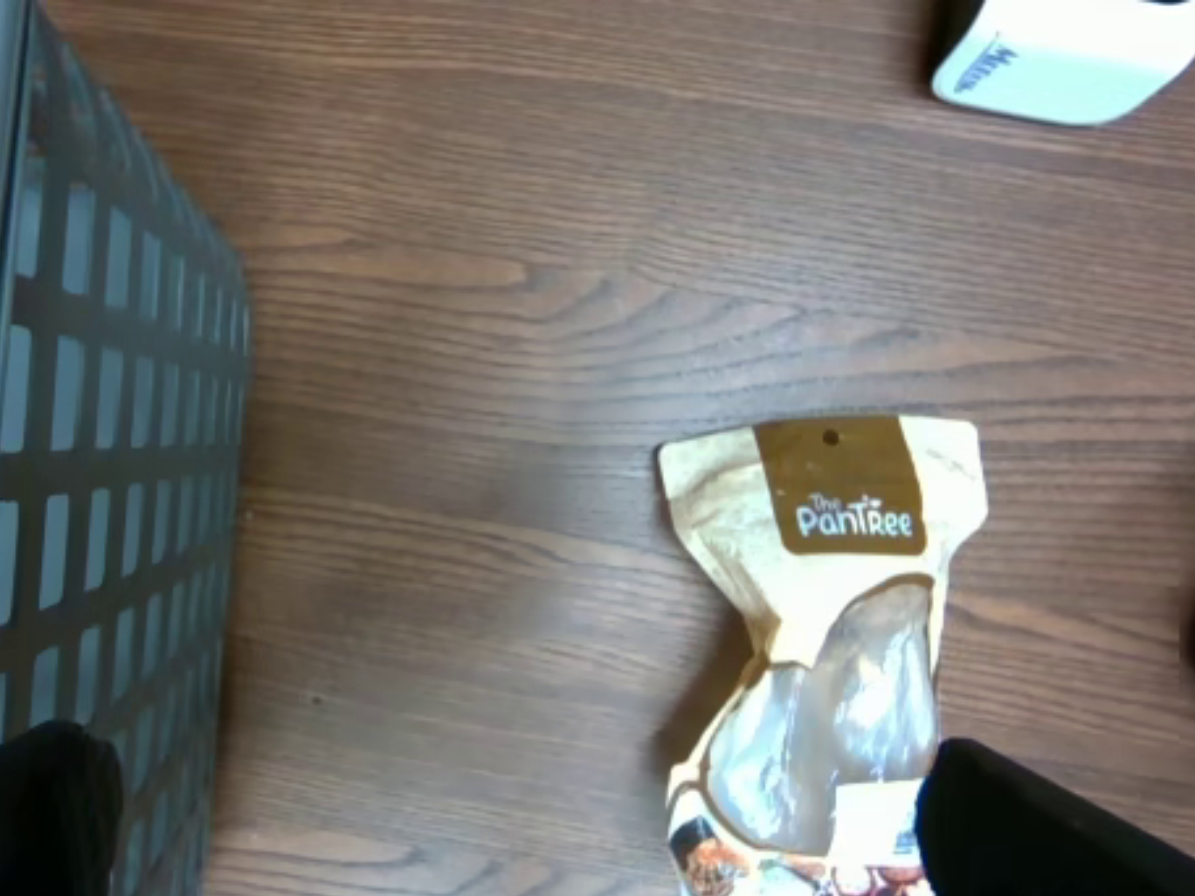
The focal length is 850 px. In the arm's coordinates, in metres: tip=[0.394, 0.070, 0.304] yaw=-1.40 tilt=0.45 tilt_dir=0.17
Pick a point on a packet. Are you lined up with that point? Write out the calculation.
Packet: pixel (826, 506)
Going straight down, the gripper lands at: (509, 539)
Offset right in the picture ~ 0.139 m
Offset up in the picture ~ 0.019 m
Picture right, in the arm's axes = (cos(yaw), sin(yaw)) = (cos(-1.40), sin(-1.40)) = (0.170, -0.985)
Picture up, in the arm's axes = (-sin(yaw), cos(yaw)) = (0.985, 0.170)
Move = offset right * picture right + offset up * picture up = 0.139 * (0.170, -0.985) + 0.019 * (0.985, 0.170) = (0.042, -0.134) m
Target = tip + move = (0.394, 0.070) + (0.042, -0.134) = (0.436, -0.064) m
Distance to move = sqrt(0.042**2 + (-0.134)**2) = 0.140 m
Lined up (within 0.02 m)? 0.140 >= 0.02, so no
